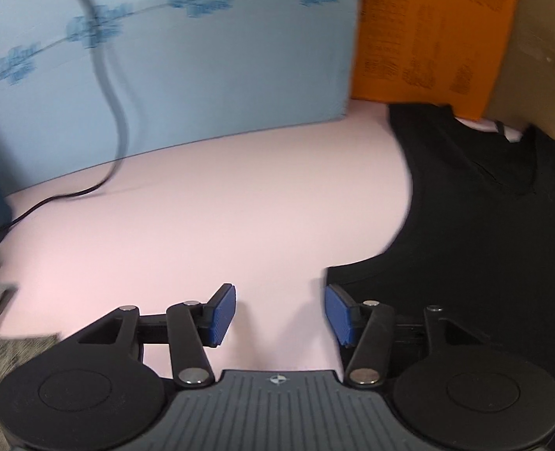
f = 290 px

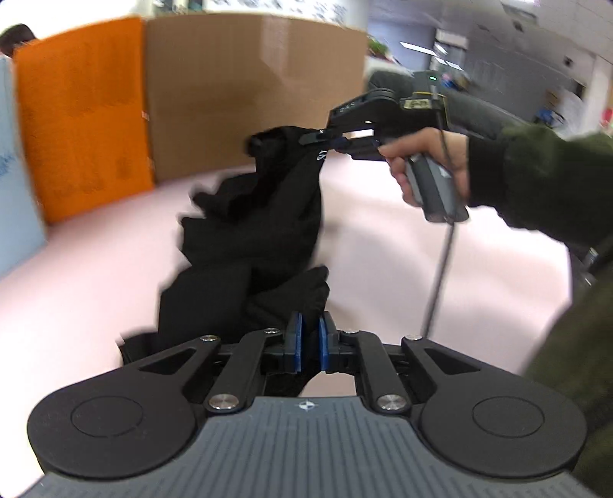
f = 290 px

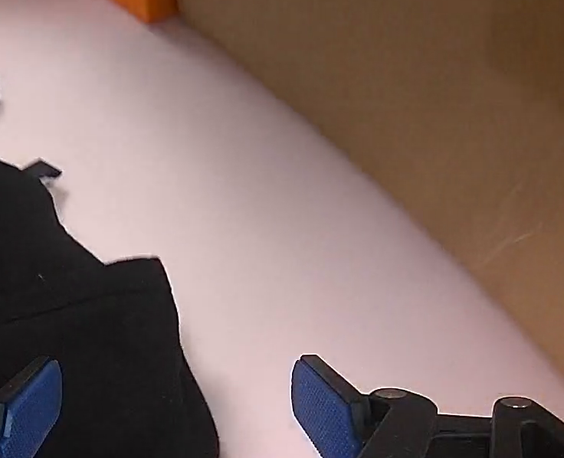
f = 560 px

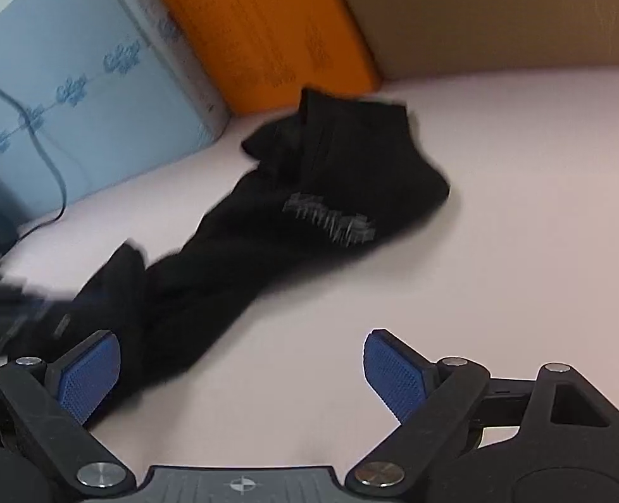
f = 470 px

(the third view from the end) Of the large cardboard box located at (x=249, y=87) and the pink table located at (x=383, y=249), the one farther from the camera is the large cardboard box.
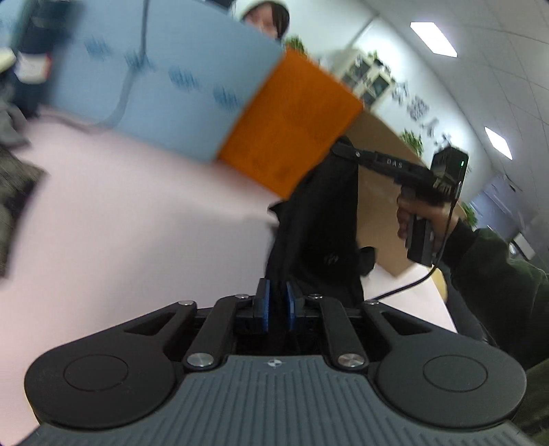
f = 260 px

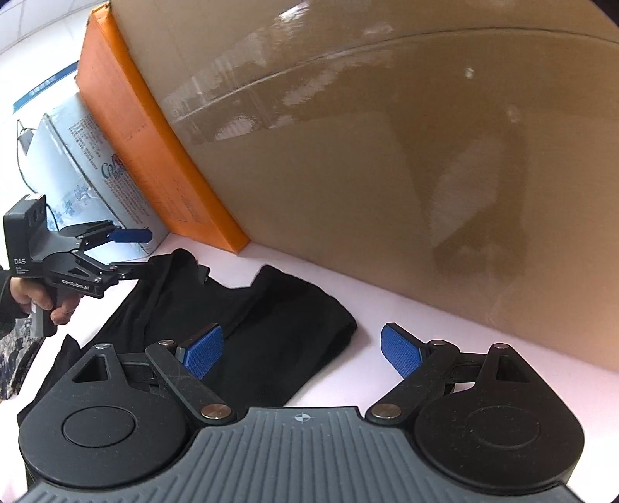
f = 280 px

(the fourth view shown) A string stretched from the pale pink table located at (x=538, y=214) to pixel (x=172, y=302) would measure 0.239 meters.
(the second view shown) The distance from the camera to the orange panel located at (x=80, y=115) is 0.285 meters.
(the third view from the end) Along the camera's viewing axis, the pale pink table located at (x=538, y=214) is 0.261 meters out.
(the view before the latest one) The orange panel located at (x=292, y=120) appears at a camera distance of 0.520 meters.
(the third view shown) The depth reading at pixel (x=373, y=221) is 0.265 meters.
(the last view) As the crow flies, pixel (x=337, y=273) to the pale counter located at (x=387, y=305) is 0.049 meters.
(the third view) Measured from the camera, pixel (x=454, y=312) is 0.240 meters away.
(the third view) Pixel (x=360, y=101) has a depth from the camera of 0.252 meters.
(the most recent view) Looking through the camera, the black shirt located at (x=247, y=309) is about 0.208 meters away.
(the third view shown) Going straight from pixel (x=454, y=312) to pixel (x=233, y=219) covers 0.107 meters.
